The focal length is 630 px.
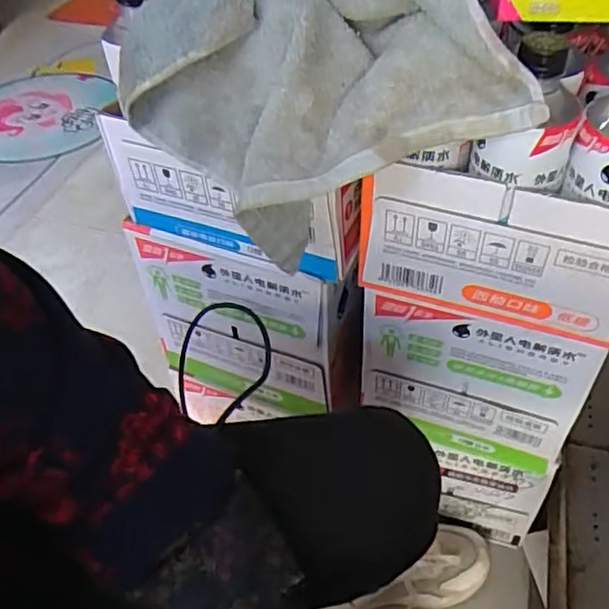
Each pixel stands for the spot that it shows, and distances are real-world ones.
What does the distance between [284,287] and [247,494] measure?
0.753ft

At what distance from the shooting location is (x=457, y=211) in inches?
17.20

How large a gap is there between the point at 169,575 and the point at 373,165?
262 millimetres

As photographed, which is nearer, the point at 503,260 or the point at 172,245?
the point at 503,260

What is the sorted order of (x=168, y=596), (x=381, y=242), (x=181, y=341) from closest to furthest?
(x=168, y=596) → (x=381, y=242) → (x=181, y=341)

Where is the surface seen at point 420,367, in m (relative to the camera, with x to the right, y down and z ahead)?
(0.111, 0.060, 0.593)

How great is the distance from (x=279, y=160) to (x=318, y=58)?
71 millimetres

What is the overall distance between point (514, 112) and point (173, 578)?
327mm

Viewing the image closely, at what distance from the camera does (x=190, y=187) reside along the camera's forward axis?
526mm

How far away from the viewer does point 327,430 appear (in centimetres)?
42.6

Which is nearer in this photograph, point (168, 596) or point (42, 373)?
point (42, 373)

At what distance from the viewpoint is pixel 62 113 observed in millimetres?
1565

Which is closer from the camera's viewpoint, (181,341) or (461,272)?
(461,272)

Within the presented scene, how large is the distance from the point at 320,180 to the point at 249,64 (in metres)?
0.10

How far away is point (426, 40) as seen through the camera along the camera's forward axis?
37.0cm

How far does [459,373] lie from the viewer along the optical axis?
577mm

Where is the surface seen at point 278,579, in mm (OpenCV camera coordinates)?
(-13, 145, 340)

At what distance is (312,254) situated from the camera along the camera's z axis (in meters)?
0.52

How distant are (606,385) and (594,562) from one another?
0.824 feet

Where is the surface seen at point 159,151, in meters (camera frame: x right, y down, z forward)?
(-0.114, -0.121, 0.502)

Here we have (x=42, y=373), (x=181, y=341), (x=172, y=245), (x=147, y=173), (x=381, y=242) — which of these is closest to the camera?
(x=42, y=373)

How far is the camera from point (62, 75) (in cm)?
168.9

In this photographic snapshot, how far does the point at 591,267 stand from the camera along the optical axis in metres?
0.42
